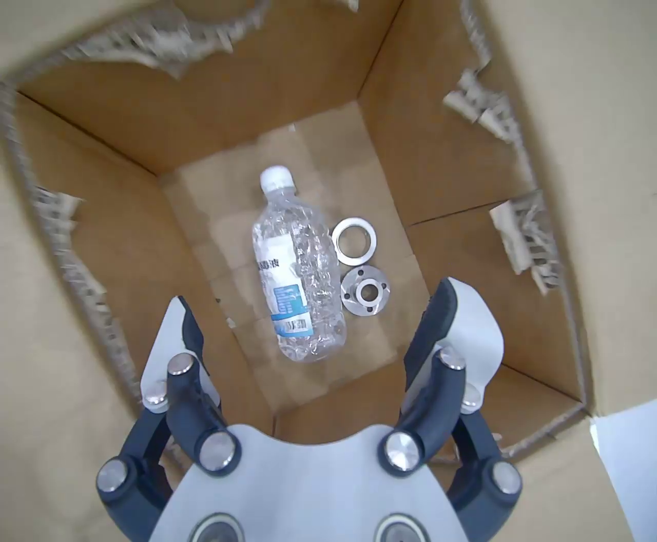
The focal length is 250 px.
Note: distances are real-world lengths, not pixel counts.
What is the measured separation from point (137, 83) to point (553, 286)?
26.5 cm

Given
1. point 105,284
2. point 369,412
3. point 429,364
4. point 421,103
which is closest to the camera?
point 429,364

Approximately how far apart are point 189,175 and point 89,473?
0.799ft

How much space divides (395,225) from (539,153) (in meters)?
0.165

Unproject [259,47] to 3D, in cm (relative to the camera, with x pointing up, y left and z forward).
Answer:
(14.0, 3.8, 14.6)

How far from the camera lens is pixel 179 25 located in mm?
112

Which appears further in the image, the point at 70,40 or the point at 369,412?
the point at 369,412

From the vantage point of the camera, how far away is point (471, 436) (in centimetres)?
7.2

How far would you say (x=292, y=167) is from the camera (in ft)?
0.874

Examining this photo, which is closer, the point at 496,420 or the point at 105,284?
the point at 105,284

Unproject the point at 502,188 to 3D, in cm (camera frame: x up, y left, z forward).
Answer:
(4.9, -10.7, 14.0)

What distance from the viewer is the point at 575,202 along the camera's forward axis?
12.1 centimetres

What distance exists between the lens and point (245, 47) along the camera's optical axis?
141 mm

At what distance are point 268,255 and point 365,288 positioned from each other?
0.399ft

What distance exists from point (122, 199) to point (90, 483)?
0.548ft

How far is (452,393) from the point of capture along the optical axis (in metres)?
0.064

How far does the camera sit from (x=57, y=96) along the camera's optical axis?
116mm

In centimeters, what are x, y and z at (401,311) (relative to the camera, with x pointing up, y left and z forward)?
(-4.6, -9.4, 29.1)

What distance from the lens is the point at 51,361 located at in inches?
4.18

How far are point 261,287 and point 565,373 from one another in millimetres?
258

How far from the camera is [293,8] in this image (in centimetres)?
12.7

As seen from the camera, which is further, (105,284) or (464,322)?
(105,284)

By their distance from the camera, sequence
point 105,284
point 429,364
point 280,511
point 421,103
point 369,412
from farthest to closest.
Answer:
point 369,412 > point 421,103 > point 105,284 > point 429,364 > point 280,511
